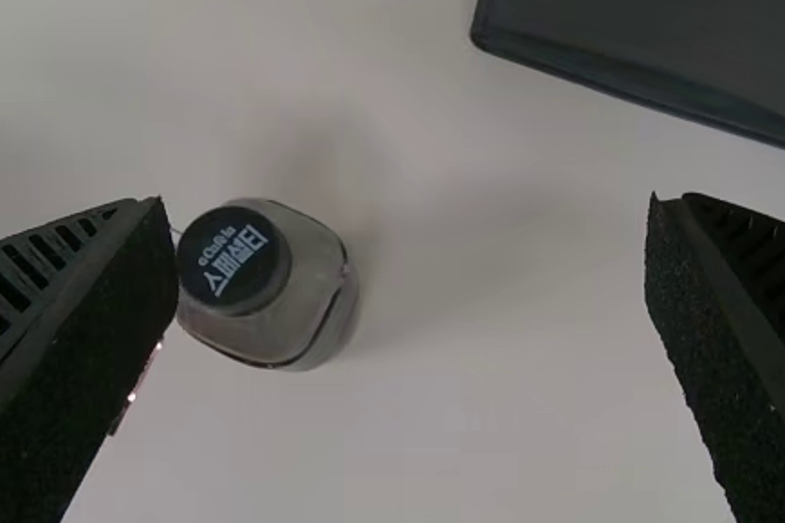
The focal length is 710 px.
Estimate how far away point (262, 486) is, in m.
0.379
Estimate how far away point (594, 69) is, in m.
0.444
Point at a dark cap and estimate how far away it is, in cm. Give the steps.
Position in the image: (233, 256)
Endpoints: (193, 222), (271, 300)
Span in the image = √((271 − 193)² + (300 − 222)²) = 110 px
Actual span ≈ 4.1 cm
Distance from the camera = focal length × actual span ÷ span in the image = 710 × 4.1 ÷ 110 = 26.5 cm
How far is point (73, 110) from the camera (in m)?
0.445
